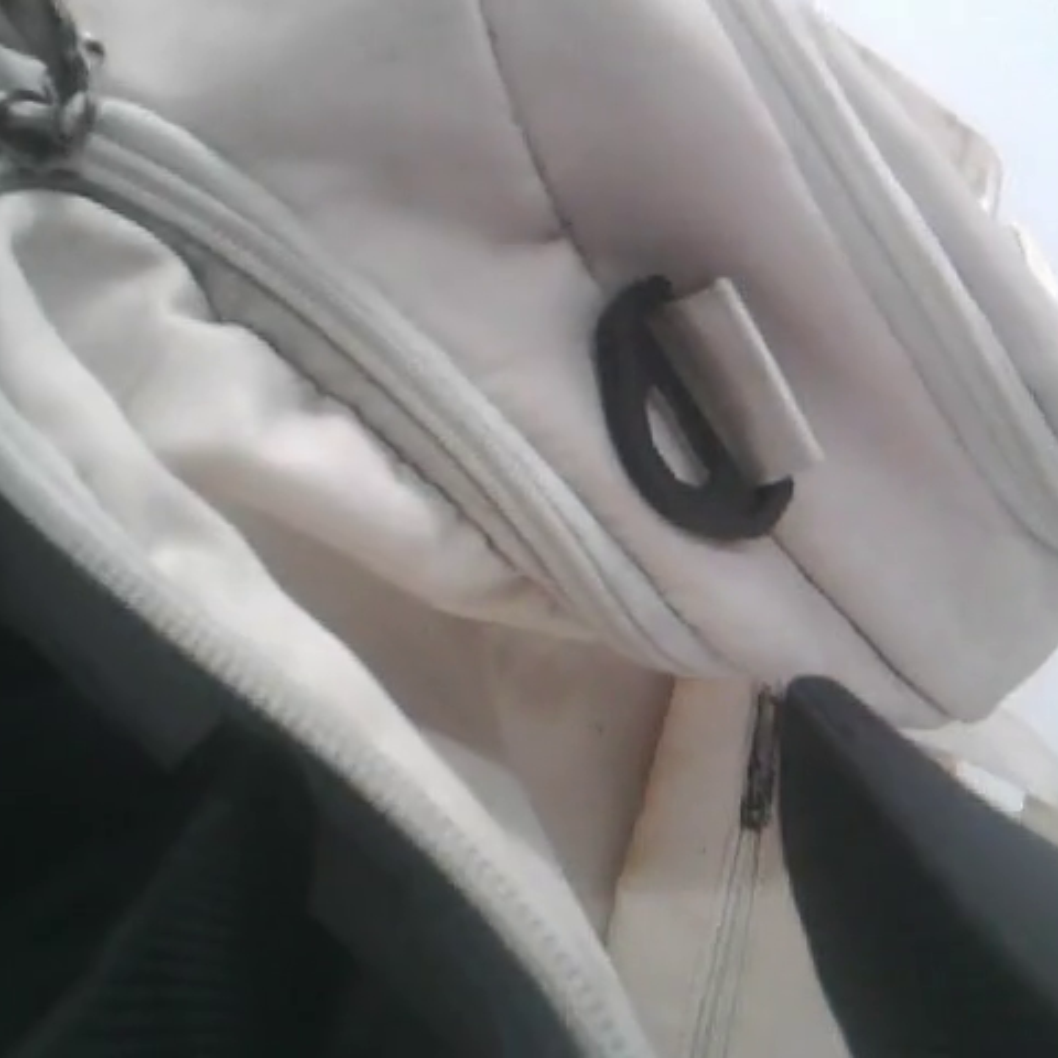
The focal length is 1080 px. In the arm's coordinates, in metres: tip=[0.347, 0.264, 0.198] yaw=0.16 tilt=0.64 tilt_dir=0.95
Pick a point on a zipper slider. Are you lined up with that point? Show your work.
Zipper slider: pixel (58, 131)
Where the gripper would land, going straight down: (210, 670)
Offset right in the picture: about -0.048 m
Offset up in the picture: about 0.081 m
Picture right, in the arm's axes = (cos(yaw), sin(yaw)) = (cos(0.16), sin(0.16)) = (0.987, 0.159)
Picture up, in the arm's axes = (-sin(yaw), cos(yaw)) = (-0.159, 0.987)
Move = offset right * picture right + offset up * picture up = -0.048 * (0.987, 0.159) + 0.081 * (-0.159, 0.987) = (-0.060, 0.072) m
New position = tip + move = (0.347, 0.264) + (-0.060, 0.072) = (0.287, 0.336) m
Distance to move = sqrt((-0.060)^2 + 0.072^2) = 0.094 m
Lined up (within 0.02 m)? 0.094 >= 0.02, so no
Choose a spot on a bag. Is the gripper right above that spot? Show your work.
Bag: pixel (743, 406)
Where the gripper would land, going straight down: (210, 670)
Offset right in the picture: about 0.061 m
Offset up in the picture: about 0.054 m
Picture right, in the arm's axes = (cos(yaw), sin(yaw)) = (cos(0.16), sin(0.16)) = (0.987, 0.159)
Picture up, in the arm's axes = (-sin(yaw), cos(yaw)) = (-0.159, 0.987)
Move = offset right * picture right + offset up * picture up = 0.061 * (0.987, 0.159) + 0.054 * (-0.159, 0.987) = (0.052, 0.063) m
New position = tip + move = (0.347, 0.264) + (0.052, 0.063) = (0.399, 0.327) m
Distance to move = sqrt(0.052^2 + 0.063^2) = 0.082 m
Lined up (within 0.02 m)? 0.082 >= 0.02, so no
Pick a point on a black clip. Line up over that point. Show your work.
Black clip: pixel (719, 508)
Where the gripper would land, going straight down: (210, 670)
Offset right in the picture: about 0.059 m
Offset up in the picture: about 0.036 m
Picture right, in the arm's axes = (cos(yaw), sin(yaw)) = (cos(0.16), sin(0.16)) = (0.987, 0.159)
Picture up, in the arm's axes = (-sin(yaw), cos(yaw)) = (-0.159, 0.987)
Move = offset right * picture right + offset up * picture up = 0.059 * (0.987, 0.159) + 0.036 * (-0.159, 0.987) = (0.053, 0.045) m
New position = tip + move = (0.347, 0.264) + (0.053, 0.045) = (0.400, 0.309) m
Distance to move = sqrt(0.053^2 + 0.045^2) = 0.070 m
Lined up already (within 0.02 m)? 0.070 >= 0.02, so no
